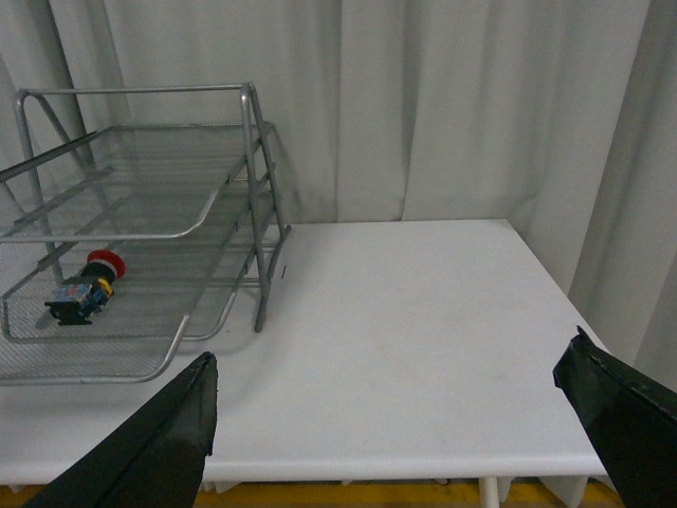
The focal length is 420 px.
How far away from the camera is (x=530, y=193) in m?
0.718

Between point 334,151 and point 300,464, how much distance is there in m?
0.473

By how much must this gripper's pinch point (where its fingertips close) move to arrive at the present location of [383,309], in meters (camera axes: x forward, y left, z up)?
(0.441, -0.049, -0.042)

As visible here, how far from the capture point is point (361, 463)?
0.359 meters

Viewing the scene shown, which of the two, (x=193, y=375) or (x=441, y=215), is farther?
(x=441, y=215)

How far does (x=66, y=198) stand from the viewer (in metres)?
0.539

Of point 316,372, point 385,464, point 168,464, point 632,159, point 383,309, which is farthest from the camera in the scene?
point 632,159

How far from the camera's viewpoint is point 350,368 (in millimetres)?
456

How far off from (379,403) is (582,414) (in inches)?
13.35

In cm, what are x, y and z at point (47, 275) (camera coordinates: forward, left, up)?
(52.5, 36.7, -2.1)

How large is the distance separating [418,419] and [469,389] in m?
0.067

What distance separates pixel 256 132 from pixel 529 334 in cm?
46.2

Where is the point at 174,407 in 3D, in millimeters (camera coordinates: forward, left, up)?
(79, 31, -28)

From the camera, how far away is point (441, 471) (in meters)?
0.351

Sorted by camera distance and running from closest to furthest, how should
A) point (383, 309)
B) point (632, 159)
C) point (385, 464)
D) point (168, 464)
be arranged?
point (168, 464) < point (385, 464) < point (383, 309) < point (632, 159)

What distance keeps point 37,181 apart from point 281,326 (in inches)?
13.74

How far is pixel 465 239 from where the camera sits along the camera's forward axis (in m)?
0.689

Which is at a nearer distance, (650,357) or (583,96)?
(583,96)

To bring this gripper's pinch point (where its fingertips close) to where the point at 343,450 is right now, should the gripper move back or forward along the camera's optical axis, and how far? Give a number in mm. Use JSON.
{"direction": "forward", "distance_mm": 270}

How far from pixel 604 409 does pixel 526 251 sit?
62.5 cm

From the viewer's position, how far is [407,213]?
0.734 meters

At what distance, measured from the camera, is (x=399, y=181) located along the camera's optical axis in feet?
2.308

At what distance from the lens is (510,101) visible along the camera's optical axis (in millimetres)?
631

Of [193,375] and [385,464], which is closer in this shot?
[193,375]

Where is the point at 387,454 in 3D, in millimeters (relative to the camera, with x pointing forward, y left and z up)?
(367, -43, -171)

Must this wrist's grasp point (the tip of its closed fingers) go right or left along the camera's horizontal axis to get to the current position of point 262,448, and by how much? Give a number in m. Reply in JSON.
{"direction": "left", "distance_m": 0.076}

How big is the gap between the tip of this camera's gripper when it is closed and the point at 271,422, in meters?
0.333
